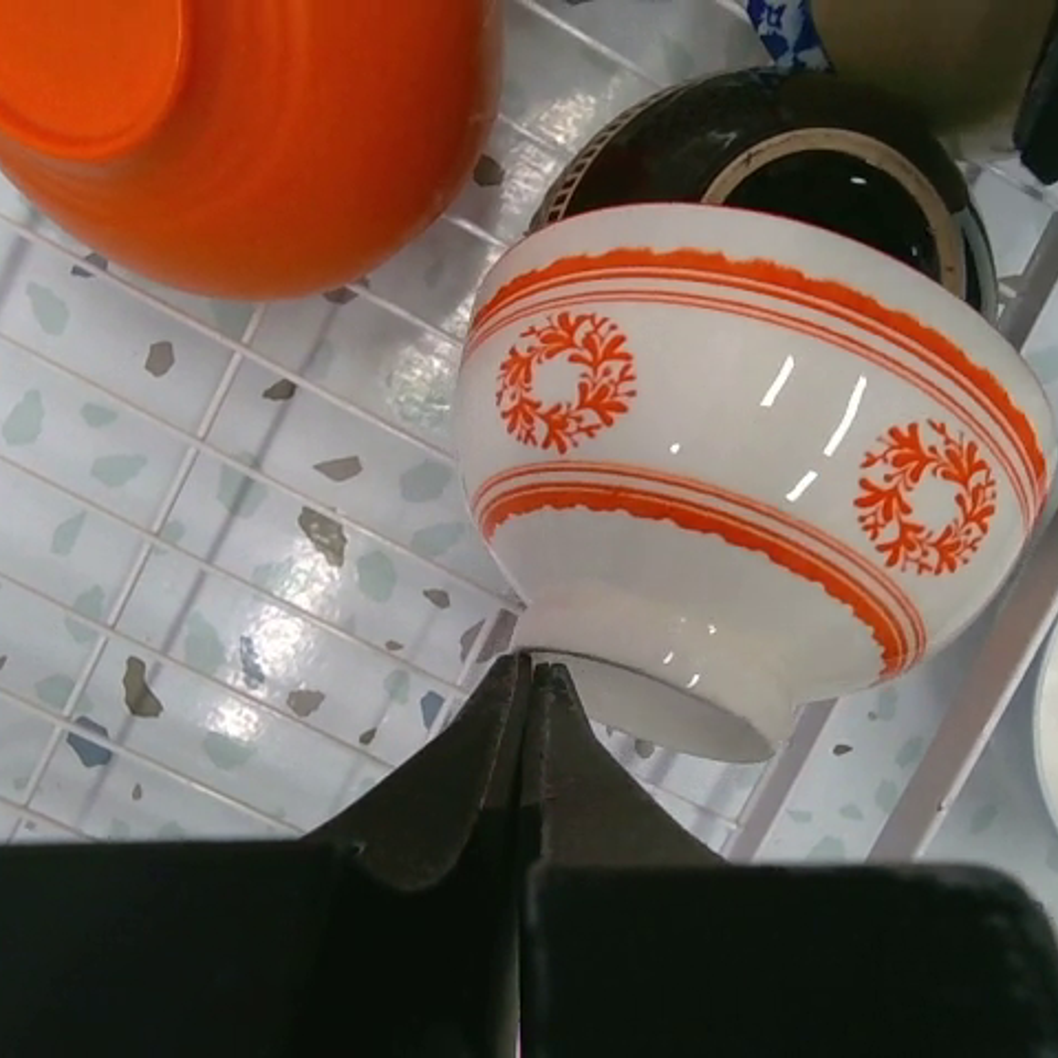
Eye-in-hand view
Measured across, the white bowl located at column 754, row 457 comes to 3.6 in.
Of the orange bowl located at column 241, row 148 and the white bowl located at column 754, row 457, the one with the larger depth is the orange bowl.
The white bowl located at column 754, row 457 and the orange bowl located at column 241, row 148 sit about 4.2 in from each other.
